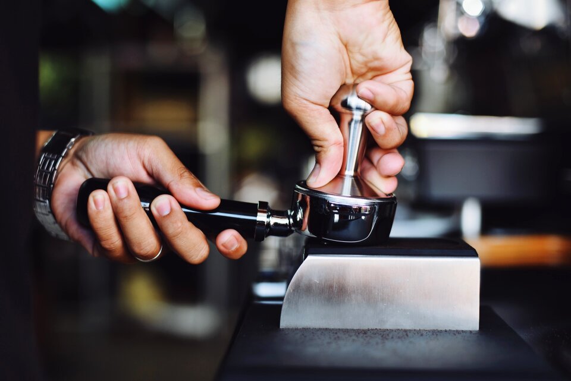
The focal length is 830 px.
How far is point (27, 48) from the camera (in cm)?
60.1
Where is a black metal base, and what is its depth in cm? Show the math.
Pixel: (377, 352)
Edge pixels: (229, 349), (558, 375)
Apparent span = √((558 − 229)² + (375 − 349)²) = 330 px
Real span ≈ 17.8 cm
Distance from the camera = focal length × real span ÷ apparent span = 830 × 17.8 ÷ 330 = 44.8 cm
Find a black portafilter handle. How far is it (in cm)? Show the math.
Pixel: (205, 219)
Edge pixels: (78, 194), (291, 227)
Apparent span = √((291 − 78)² + (227 − 194)²) = 216 px
Real span ≈ 14.2 cm
Distance from the camera = focal length × real span ÷ apparent span = 830 × 14.2 ÷ 216 = 54.6 cm
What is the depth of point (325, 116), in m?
0.569
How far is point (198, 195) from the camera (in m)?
0.557
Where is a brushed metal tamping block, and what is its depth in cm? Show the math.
Pixel: (386, 286)
Edge pixels: (286, 293), (479, 281)
Apparent span = √((479 − 286)² + (293 − 281)²) = 193 px
Real span ≈ 11.5 cm
Distance from the camera = focal length × real span ÷ apparent span = 830 × 11.5 ÷ 193 = 49.5 cm
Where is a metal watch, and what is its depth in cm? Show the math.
Pixel: (50, 175)
Edge pixels: (43, 226), (61, 131)
Apparent span = √((61 − 43)² + (226 − 131)²) = 97 px
Real span ≈ 7.5 cm
Distance from the camera = focal length × real span ÷ apparent span = 830 × 7.5 ÷ 97 = 64.2 cm
